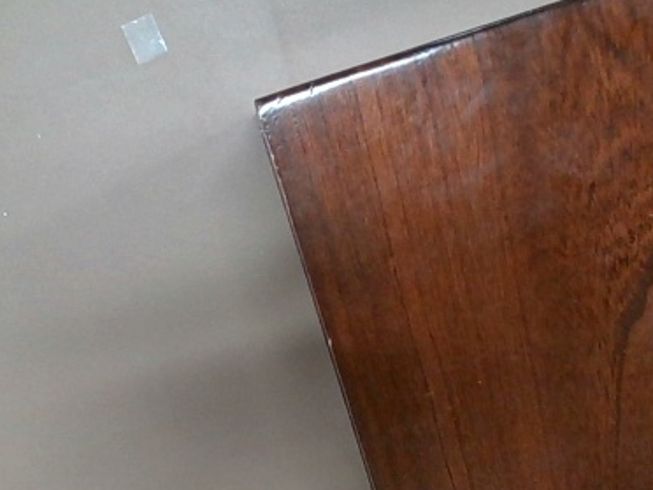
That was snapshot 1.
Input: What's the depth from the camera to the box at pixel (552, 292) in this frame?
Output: About 31.7 centimeters
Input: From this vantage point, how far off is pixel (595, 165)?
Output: About 31.0 centimeters
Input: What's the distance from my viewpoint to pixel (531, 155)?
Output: About 30.6 centimeters
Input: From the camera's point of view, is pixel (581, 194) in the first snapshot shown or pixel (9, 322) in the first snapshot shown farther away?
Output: Pixel (9, 322) in the first snapshot shown
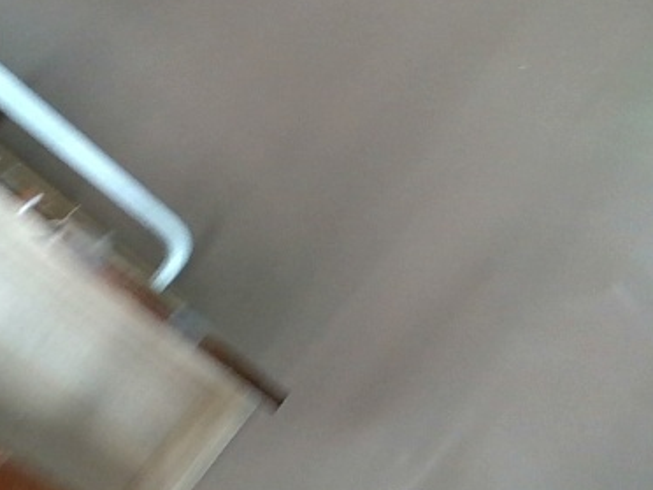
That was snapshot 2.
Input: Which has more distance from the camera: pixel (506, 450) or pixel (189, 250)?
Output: Pixel (506, 450)
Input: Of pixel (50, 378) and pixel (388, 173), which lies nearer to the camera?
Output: Pixel (50, 378)
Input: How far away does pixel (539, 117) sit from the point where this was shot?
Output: About 61.9 centimeters
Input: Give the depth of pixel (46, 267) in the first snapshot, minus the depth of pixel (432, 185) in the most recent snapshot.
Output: -9.6 centimeters
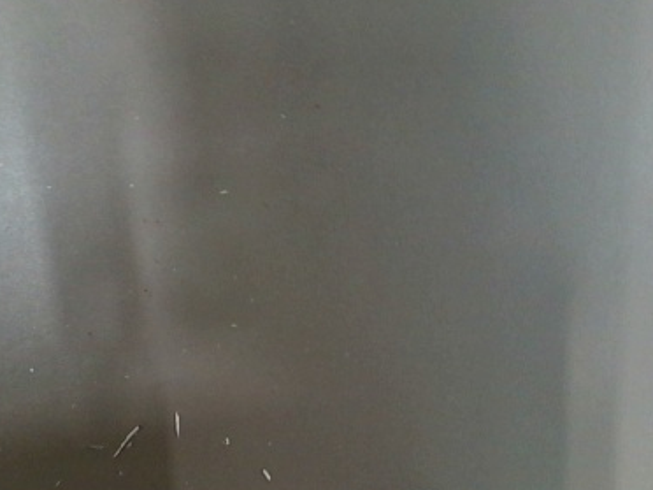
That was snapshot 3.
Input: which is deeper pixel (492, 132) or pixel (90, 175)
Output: Pixel (492, 132)
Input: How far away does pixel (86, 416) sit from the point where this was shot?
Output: About 26.6 centimeters
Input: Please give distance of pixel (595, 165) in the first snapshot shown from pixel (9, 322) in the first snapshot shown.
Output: About 41.0 centimeters
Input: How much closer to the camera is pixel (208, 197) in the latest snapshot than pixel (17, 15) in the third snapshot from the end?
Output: 19.5 centimeters
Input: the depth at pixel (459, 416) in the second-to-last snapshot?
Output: About 62.7 centimeters
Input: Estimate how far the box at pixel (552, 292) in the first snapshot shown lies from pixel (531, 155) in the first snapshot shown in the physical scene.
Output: About 6.2 centimeters
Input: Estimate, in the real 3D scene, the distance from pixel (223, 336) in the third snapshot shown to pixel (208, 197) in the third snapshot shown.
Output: About 5.8 centimeters
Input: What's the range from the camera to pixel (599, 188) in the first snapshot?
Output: About 31.2 centimeters
